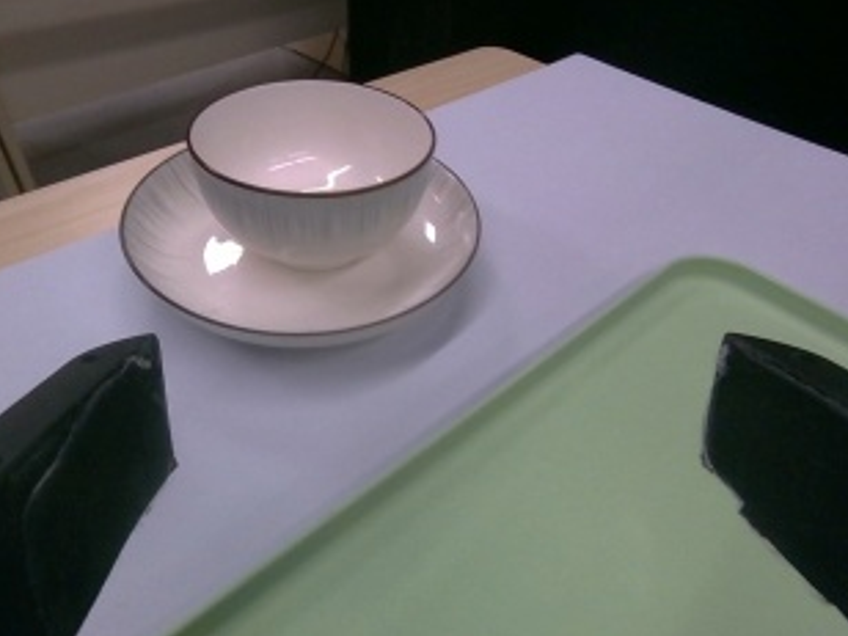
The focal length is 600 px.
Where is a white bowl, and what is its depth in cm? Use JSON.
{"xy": [312, 147], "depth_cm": 32.5}
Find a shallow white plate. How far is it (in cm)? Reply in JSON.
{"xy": [271, 304], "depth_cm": 29.7}
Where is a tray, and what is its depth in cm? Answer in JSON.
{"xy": [554, 532], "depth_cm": 21.8}
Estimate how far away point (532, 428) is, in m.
0.25
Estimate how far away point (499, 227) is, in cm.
35.5
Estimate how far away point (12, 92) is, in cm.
127.2
